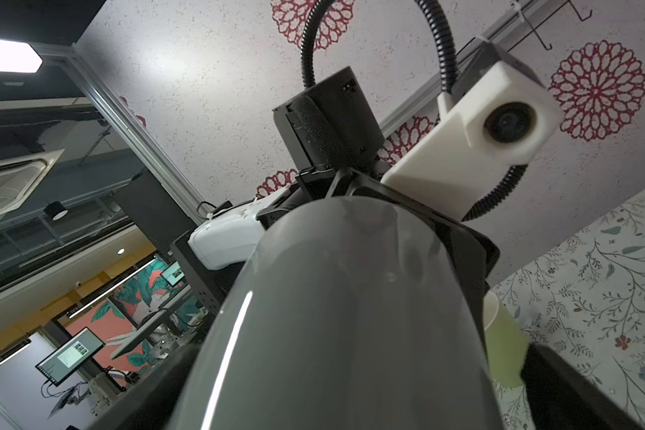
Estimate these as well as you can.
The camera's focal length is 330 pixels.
How far away is the pale yellow-green mug from the hand's fingertips?
=> ~422 millimeters
